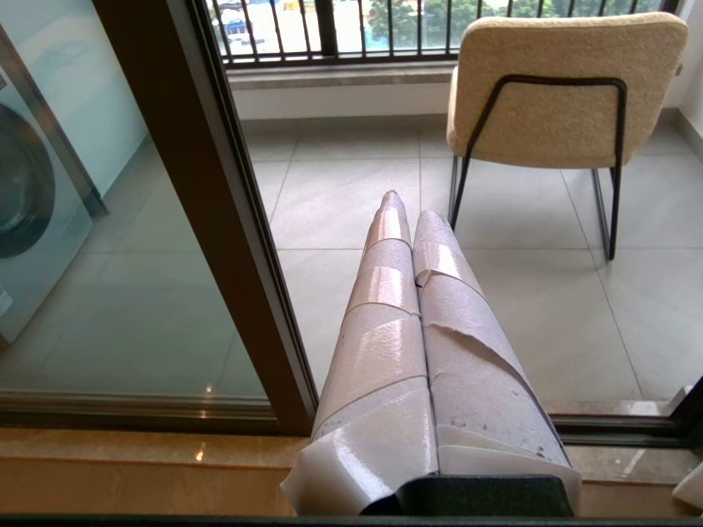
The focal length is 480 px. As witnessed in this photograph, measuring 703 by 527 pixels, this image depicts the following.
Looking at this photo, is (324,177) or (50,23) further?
(324,177)

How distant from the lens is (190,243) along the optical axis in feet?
2.497

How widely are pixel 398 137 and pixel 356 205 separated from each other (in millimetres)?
510

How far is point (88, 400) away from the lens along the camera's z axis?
124.3 centimetres

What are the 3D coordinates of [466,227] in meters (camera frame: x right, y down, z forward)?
(0.435, -0.133, 1.783)

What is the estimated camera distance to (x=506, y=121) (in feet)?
4.397

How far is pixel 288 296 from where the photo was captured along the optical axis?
94.5 centimetres

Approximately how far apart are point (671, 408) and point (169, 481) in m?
1.280

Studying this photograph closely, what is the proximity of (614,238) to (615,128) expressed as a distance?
1.385ft

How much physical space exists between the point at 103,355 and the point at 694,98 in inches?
99.13

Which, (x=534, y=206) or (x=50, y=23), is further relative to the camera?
(x=534, y=206)

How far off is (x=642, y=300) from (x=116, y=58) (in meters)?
1.559

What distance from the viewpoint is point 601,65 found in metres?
1.139

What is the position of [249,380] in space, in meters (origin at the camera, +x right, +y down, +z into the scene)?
(-0.228, 0.267, 1.083)

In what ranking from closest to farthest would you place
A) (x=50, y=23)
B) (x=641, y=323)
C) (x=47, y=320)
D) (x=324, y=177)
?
(x=50, y=23), (x=47, y=320), (x=641, y=323), (x=324, y=177)

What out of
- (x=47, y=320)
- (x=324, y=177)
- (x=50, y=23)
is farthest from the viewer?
(x=324, y=177)

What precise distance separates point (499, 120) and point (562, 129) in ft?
0.569

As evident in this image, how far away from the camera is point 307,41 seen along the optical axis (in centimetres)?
218.9

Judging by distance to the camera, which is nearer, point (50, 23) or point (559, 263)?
point (50, 23)

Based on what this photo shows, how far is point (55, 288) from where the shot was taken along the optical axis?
0.907 metres

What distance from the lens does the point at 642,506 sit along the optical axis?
1.019 m

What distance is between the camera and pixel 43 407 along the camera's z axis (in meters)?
1.270

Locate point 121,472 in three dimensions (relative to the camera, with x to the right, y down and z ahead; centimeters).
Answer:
(-57.5, 52.6, 120.5)
